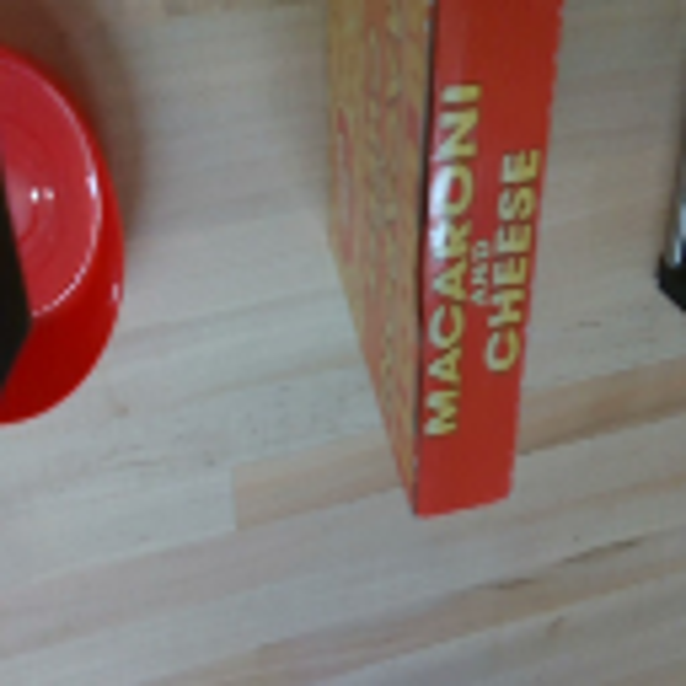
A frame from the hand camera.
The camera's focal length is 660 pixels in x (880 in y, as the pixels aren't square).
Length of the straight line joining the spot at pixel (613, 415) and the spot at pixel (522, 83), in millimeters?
321 millimeters.
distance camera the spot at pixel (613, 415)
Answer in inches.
18.2 inches.
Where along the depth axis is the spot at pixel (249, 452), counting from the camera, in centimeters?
41.8 centimeters.
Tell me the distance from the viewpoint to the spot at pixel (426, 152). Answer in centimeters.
19.3 centimeters.
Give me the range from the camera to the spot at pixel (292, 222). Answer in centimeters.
37.6 centimeters.
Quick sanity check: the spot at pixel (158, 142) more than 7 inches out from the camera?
Yep.
